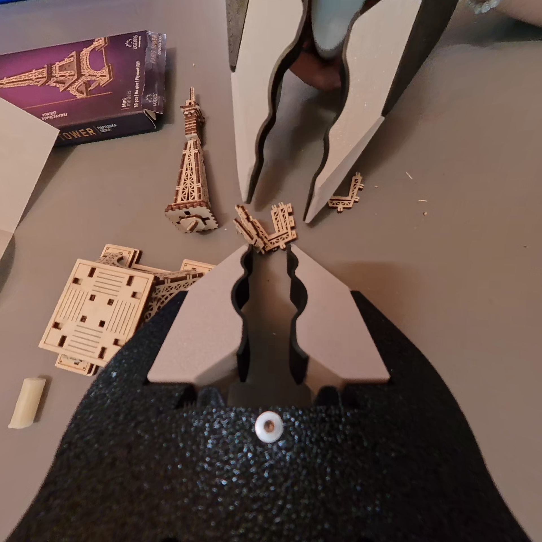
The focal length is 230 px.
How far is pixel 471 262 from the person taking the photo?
0.142 meters

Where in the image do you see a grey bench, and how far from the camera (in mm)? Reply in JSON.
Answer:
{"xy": [439, 322], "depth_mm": 135}

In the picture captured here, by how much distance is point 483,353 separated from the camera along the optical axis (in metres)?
0.129

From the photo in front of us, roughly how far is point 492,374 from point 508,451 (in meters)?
0.036

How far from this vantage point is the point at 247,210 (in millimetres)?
164

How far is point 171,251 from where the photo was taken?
16.0 cm

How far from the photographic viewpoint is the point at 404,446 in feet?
0.155

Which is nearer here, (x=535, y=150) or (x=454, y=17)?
(x=535, y=150)

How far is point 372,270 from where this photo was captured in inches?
5.76

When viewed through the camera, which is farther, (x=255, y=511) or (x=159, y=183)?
(x=159, y=183)

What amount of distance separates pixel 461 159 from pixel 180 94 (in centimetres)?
22.9

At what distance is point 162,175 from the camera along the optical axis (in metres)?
0.177

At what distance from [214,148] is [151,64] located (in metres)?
0.087

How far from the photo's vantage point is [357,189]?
6.21 inches

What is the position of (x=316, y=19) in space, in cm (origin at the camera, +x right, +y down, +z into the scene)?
(2.3, -12.7, 11.5)

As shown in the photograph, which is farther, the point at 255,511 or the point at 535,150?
the point at 535,150

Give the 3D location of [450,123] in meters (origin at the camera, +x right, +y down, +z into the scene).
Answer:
(0.134, -0.110, 0.169)
